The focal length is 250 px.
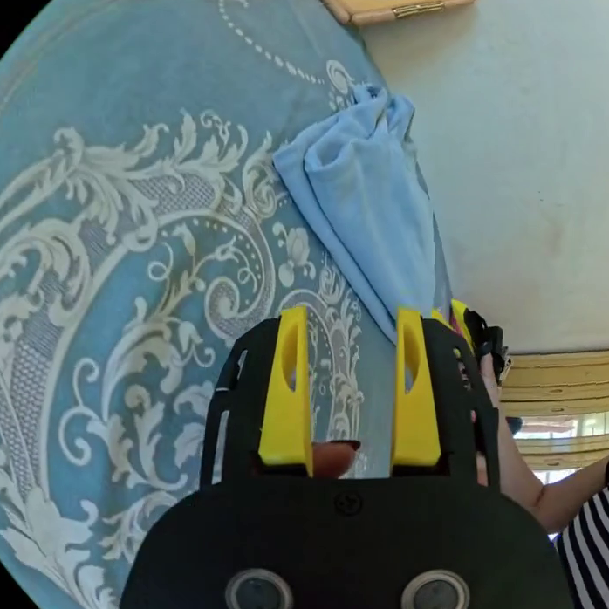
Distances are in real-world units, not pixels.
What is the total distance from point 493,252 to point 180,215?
120.6 cm

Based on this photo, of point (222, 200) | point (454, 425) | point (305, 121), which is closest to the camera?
point (454, 425)

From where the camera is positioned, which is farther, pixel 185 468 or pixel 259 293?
pixel 259 293

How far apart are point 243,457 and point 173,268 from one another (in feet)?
0.368

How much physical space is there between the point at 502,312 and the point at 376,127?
1446 mm

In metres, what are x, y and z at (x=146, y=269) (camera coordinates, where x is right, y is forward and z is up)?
(-0.088, 0.121, 0.020)

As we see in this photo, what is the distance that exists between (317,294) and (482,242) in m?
1.017

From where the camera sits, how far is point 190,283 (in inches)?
5.64

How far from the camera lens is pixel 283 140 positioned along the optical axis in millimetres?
213

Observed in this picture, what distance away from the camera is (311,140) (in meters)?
0.211

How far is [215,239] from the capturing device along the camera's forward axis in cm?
15.9

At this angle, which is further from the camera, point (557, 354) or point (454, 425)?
point (557, 354)

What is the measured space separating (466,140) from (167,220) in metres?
0.884

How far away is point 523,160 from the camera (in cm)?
52.4

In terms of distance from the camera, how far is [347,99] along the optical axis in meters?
0.333

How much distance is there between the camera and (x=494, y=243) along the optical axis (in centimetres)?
84.9

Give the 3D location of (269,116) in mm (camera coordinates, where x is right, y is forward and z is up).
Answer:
(-41, 198, 180)

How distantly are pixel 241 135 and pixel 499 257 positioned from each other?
1.193 meters

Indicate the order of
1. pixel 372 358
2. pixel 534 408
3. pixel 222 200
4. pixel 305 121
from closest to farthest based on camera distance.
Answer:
pixel 222 200 < pixel 305 121 < pixel 372 358 < pixel 534 408

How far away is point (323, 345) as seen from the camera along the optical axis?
24.1 cm

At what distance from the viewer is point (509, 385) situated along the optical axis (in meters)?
1.347

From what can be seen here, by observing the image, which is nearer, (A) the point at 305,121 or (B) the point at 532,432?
(A) the point at 305,121

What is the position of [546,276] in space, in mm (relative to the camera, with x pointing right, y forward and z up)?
(1197, 831, 168)
